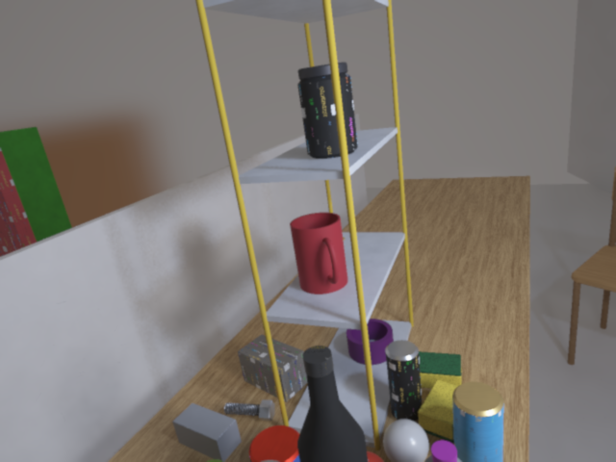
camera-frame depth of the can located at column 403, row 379 683 mm.
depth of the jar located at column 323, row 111 593 mm.
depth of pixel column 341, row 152 517 mm.
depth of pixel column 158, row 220 1024 mm.
